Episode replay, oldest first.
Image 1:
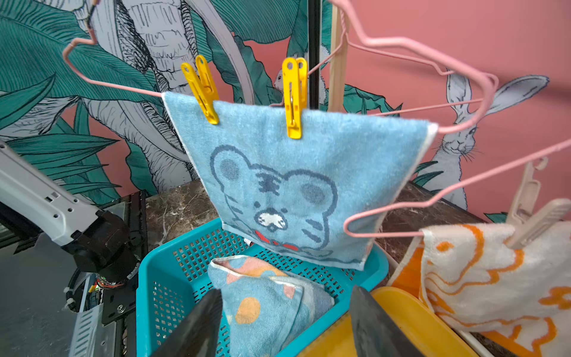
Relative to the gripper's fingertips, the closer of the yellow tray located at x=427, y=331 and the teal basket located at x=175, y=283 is the yellow tray.
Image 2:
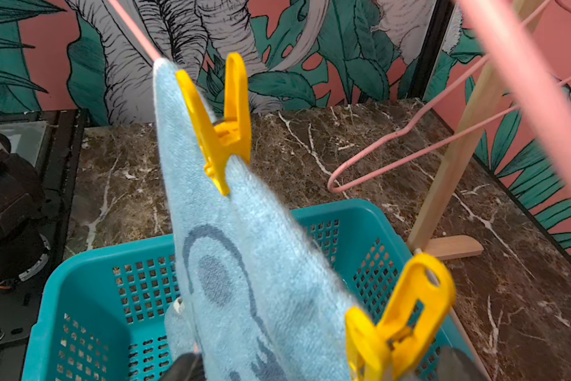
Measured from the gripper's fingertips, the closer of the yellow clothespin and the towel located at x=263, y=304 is the towel.
